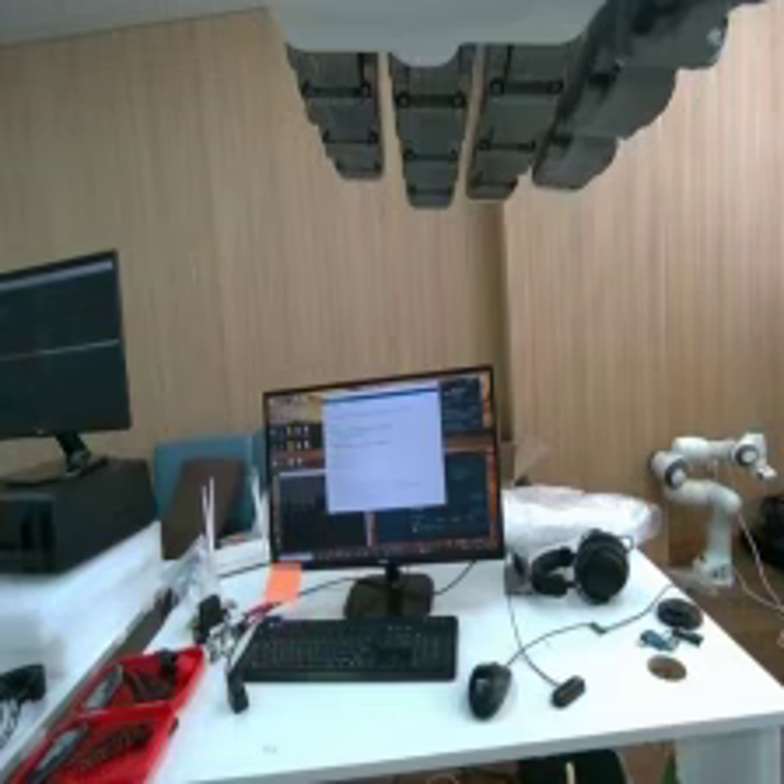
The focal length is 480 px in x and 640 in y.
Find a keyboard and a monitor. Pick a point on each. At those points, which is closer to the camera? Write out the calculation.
Keyboard: pixel (358, 649), depth ≈ 93.8 cm
Monitor: pixel (390, 474), depth ≈ 107.8 cm
Compare the depths: 93.8 < 107.8
Answer: keyboard
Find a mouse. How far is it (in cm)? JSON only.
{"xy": [488, 687], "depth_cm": 77.6}
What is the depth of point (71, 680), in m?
0.988
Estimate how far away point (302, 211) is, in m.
2.701
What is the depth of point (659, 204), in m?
2.476
